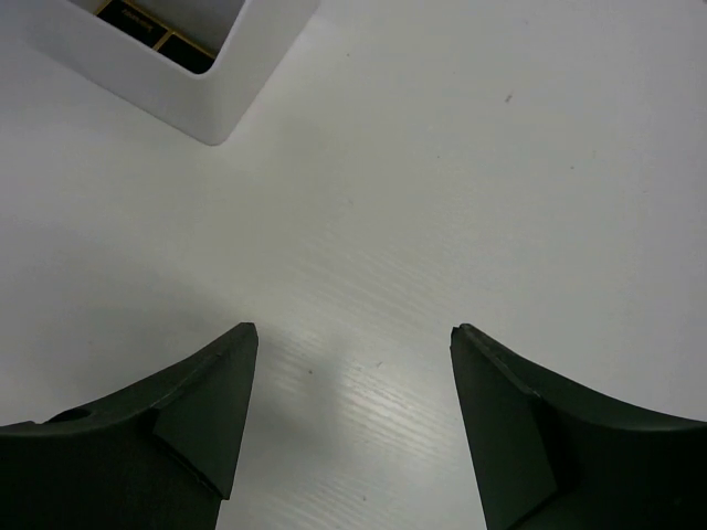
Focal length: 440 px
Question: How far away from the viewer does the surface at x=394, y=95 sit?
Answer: 30.1 centimeters

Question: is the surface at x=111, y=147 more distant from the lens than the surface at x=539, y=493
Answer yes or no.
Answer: Yes

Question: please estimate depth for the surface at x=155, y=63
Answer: 20.1 centimeters

